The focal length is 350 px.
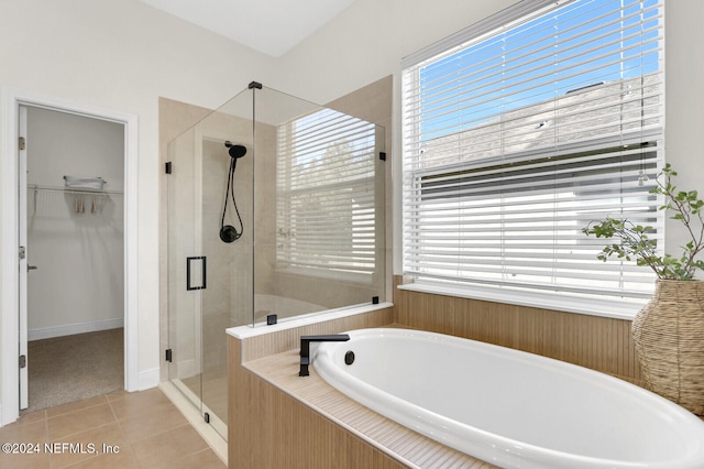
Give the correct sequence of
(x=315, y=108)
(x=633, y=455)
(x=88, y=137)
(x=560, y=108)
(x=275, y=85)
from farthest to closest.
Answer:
1. (x=88, y=137)
2. (x=275, y=85)
3. (x=315, y=108)
4. (x=560, y=108)
5. (x=633, y=455)

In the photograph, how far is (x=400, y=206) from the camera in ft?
7.41

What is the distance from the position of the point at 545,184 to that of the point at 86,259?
15.7 ft

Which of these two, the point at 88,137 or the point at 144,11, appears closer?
the point at 144,11

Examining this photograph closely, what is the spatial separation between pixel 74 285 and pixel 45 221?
78 centimetres

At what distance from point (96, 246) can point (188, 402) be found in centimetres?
281

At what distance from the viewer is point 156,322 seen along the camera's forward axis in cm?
273

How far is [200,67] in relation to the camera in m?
2.96

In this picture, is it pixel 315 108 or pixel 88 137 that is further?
pixel 88 137

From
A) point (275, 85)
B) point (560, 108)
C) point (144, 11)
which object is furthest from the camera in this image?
point (275, 85)

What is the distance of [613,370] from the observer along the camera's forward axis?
4.60ft

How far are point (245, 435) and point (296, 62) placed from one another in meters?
2.90

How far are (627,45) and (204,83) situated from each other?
9.45ft

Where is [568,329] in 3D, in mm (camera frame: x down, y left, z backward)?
(412, -935, -1521)

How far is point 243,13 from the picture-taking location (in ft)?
8.96

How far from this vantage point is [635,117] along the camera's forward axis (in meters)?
1.40

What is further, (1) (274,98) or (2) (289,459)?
(1) (274,98)

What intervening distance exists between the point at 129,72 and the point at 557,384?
10.7 ft

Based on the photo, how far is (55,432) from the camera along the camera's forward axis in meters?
2.05

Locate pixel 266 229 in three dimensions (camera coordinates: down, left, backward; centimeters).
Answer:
(-3, 44, -182)

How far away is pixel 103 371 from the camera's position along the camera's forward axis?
295 centimetres

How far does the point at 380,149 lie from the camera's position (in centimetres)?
232

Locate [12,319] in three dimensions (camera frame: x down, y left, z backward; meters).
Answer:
(0.52, 2.09, -2.16)
